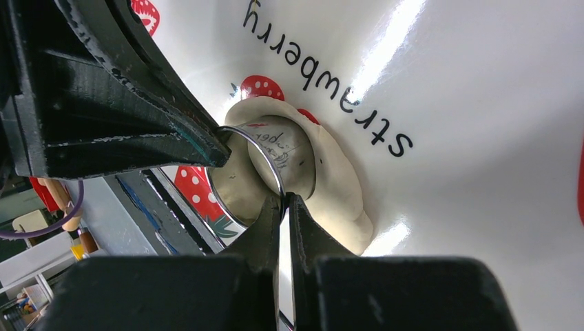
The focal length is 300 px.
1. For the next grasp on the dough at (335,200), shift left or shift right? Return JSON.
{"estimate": "right"}
